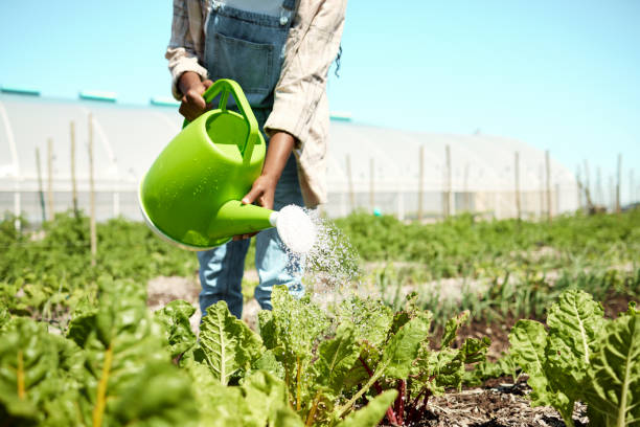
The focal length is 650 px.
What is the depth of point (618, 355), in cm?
96.6
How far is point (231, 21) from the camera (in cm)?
155.6
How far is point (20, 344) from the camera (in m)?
0.802
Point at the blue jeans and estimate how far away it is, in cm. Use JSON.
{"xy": [267, 260], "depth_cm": 166.4}
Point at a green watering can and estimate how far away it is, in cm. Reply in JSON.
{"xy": [207, 177], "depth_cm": 129.5}
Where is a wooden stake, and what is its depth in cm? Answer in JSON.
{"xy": [92, 195], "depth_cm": 436.5}
